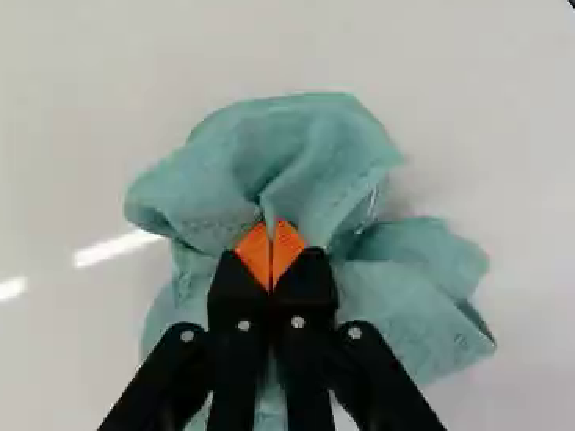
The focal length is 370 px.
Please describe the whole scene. A crumpled teal cloth lies on a smooth white surface. A black gripper with orange tips reaches in from the bottom and is at the middle of the cloth. Bright streaks of reflected light show on the surface at the left.
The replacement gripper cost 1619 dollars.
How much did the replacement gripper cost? The replacement gripper cost 1619 dollars.
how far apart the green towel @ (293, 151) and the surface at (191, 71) 12.7 cm
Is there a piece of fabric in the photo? Yes, there is.
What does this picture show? It shows a black gripper with orange tips at a crumpled blue-green cloth on a white surface.
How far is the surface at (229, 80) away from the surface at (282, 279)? 15.7 cm
